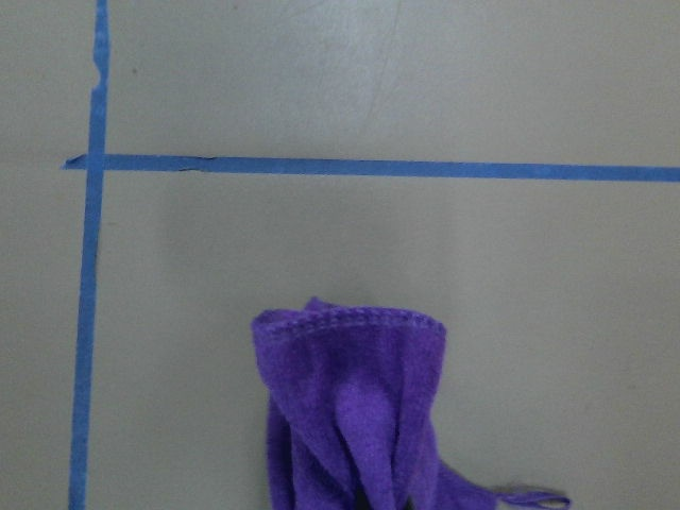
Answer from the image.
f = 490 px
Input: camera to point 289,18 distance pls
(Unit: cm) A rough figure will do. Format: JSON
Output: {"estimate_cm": 31}
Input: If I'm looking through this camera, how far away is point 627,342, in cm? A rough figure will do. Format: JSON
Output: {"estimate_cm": 31}
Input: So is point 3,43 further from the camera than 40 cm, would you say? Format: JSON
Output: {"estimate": false}
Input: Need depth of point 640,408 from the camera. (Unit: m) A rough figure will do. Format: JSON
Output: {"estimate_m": 0.31}
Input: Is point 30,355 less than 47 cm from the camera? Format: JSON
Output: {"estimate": true}
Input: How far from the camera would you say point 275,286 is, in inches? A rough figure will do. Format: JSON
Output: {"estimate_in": 12}
